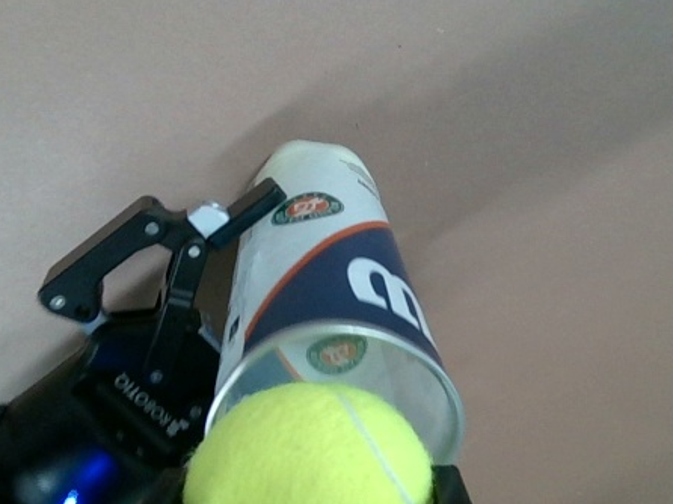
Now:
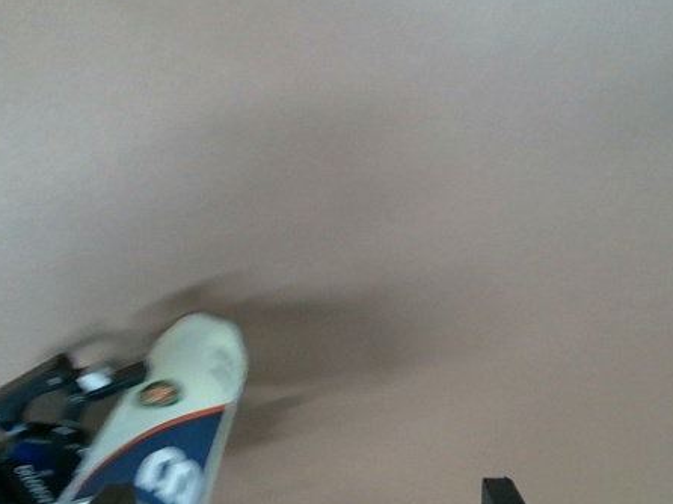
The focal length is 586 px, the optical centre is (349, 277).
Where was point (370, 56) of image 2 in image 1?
out of view
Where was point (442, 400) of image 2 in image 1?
[631, 189]
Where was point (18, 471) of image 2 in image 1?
[120, 384]
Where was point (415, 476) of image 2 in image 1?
[609, 307]
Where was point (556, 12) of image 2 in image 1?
out of view
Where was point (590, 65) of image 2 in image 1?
out of view
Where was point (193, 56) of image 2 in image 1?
out of view
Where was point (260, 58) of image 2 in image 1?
out of view
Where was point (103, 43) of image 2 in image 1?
out of view
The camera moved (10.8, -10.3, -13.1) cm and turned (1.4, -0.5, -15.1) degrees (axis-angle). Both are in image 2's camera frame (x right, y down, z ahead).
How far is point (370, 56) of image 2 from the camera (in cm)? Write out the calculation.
Same point in image 1: out of view, so can't triangulate
Depth by eye ~ 39.8 cm
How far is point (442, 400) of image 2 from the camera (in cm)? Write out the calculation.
Same point in image 1: (631, 189)
Lens distortion: small
Without the rotation = (631, 189) rotated by (-1.4, 0.5, 15.1) degrees = (648, 280)
Shift in x = 648 - 442 = 206 px
Pixels from centre = 648 - 349 = 299 px
Depth = (focal length * move right - pixels from centre * move ahead) / shift = (586 * 10.8 - 299 * (-13.1)) / 206 = (6328.8 - (-3916.9)) / 206 = 10245.7 / 206 = 49.7 cm
